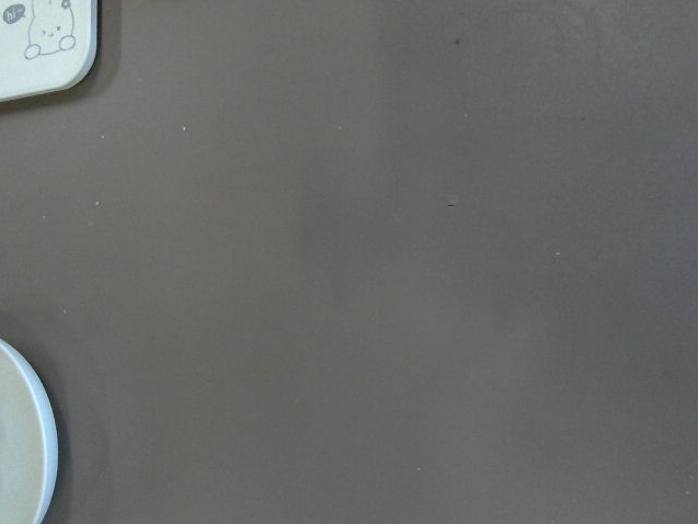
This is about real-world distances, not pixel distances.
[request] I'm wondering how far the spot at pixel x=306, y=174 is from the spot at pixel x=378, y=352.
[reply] 12.3 centimetres
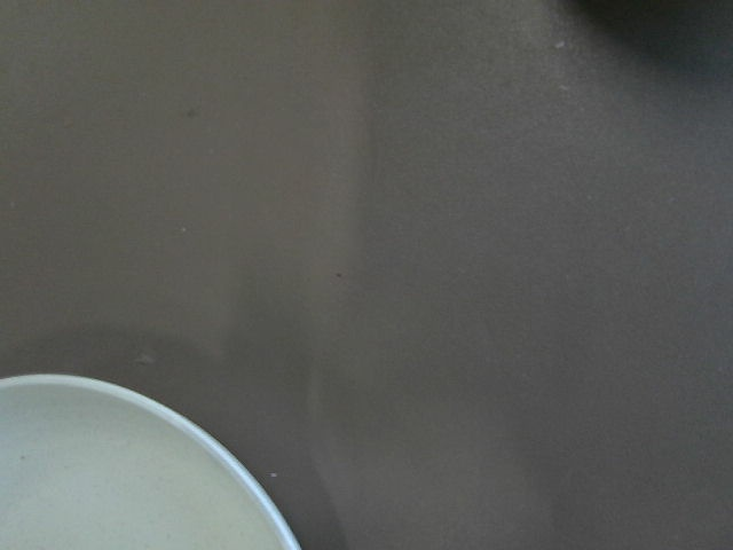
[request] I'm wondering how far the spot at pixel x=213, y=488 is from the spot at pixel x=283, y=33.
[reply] 16.5 centimetres
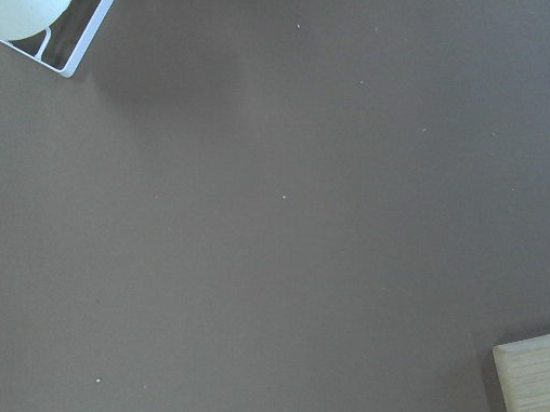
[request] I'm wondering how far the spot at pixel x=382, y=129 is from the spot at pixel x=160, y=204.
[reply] 18.1 centimetres
